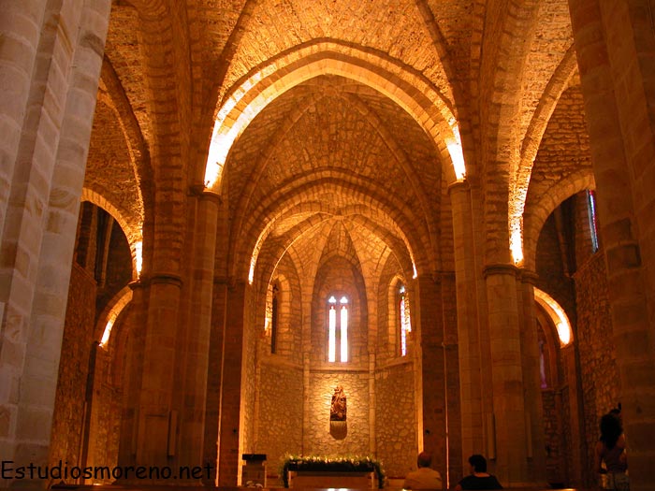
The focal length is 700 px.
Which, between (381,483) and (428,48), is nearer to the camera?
(428,48)

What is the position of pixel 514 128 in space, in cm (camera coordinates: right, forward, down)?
(321, 1201, -201)

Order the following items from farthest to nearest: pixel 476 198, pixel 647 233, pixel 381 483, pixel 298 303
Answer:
1. pixel 298 303
2. pixel 381 483
3. pixel 476 198
4. pixel 647 233

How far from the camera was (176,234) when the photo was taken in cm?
1222

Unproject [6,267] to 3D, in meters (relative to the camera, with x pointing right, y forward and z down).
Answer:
(-2.15, 4.66, 0.15)

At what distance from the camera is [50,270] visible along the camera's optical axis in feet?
17.1

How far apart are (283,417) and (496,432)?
44.0 feet

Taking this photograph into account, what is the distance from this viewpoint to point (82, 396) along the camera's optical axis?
1856 cm

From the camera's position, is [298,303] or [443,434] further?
[298,303]

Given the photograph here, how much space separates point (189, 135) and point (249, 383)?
9794mm

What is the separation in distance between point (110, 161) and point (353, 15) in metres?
6.51

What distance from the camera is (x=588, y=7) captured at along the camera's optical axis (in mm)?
6238

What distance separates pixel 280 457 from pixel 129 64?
14.4 m

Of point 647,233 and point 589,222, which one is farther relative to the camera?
point 589,222

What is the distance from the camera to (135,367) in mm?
11609

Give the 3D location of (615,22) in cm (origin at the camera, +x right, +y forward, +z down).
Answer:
(234, 566, -181)

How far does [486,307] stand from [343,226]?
13.7 metres

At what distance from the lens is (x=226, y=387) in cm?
1794

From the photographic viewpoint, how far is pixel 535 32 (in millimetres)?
11445

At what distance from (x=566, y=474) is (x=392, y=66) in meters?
11.9

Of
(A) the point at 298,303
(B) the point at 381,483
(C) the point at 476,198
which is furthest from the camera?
(A) the point at 298,303

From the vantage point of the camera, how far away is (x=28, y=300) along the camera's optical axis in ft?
16.0

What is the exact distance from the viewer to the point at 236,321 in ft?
61.0
